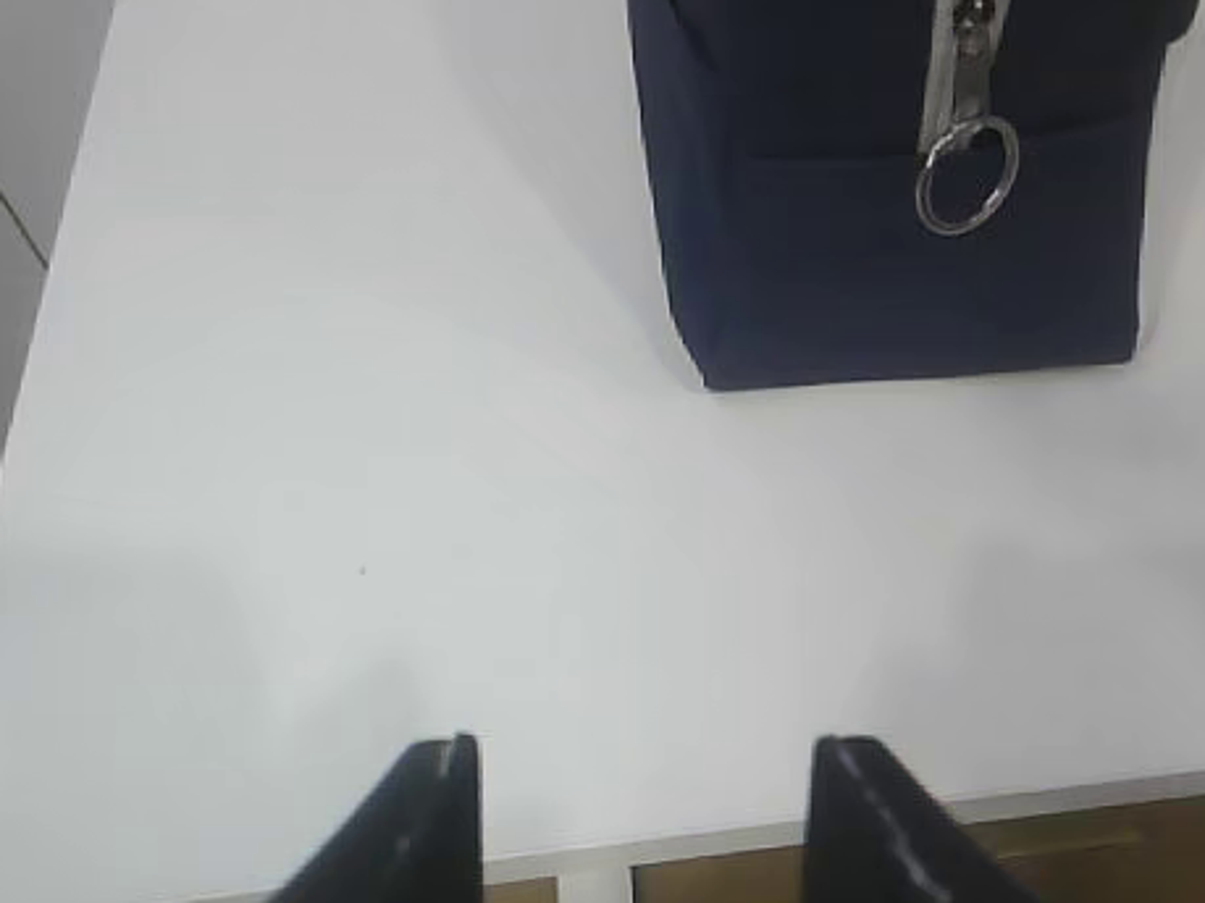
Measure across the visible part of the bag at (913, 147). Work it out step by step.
Real span: about 15.2 cm
Edges: (647, 147), (1148, 147)
Apparent span = 1148 - 647 = 501 px
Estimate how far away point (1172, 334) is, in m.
0.43
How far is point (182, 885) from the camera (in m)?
0.36
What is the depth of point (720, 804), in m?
0.36
